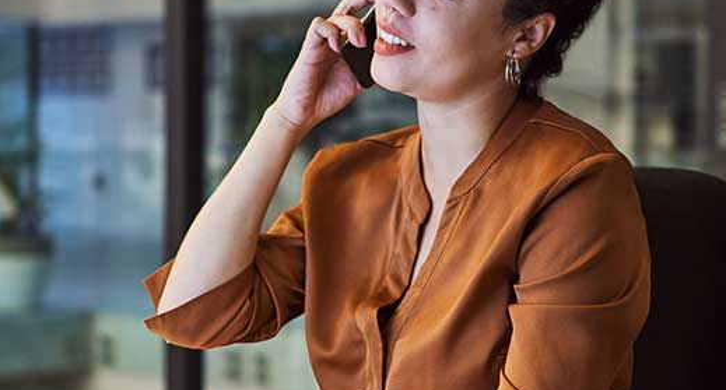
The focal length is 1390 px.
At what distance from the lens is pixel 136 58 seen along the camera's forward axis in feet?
13.1

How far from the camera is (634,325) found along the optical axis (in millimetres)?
1486

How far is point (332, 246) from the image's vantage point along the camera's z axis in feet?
5.67

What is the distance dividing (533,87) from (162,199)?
209 cm

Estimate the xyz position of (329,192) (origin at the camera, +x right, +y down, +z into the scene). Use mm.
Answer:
(-43, -3, 1761)

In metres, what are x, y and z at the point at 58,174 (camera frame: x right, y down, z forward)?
(-0.97, -0.07, 4.37)

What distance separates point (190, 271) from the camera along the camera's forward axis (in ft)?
5.66

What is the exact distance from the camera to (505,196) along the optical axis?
1.59 metres

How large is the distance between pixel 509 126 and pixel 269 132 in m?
0.30

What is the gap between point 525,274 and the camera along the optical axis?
1.51 meters

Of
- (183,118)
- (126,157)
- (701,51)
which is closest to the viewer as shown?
(701,51)

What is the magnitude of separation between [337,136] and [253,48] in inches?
13.4

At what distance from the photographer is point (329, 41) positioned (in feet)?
5.71

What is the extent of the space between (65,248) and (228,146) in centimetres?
105

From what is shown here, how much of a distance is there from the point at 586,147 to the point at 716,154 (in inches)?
51.0

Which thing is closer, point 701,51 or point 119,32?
point 701,51

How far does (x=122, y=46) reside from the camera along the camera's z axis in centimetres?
405

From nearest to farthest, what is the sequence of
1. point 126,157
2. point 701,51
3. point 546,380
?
1. point 546,380
2. point 701,51
3. point 126,157

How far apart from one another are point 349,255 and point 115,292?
259cm

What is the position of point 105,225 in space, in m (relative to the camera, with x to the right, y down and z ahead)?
(-0.78, 0.09, 4.18)

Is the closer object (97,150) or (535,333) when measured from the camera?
(535,333)

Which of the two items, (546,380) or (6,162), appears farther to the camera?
(6,162)

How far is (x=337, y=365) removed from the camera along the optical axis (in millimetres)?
1650
